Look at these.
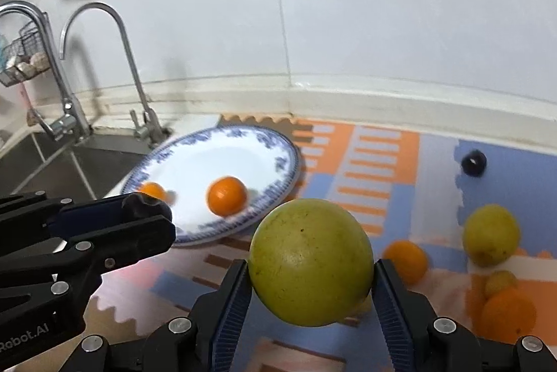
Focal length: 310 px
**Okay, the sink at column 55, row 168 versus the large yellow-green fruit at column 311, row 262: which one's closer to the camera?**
The large yellow-green fruit.

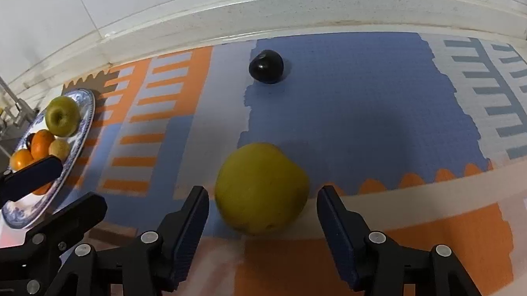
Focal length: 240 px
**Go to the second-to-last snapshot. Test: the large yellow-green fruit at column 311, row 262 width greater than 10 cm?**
No.

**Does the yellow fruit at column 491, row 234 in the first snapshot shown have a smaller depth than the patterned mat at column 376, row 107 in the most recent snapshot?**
No.

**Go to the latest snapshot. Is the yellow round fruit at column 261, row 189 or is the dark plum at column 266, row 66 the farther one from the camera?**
The dark plum.

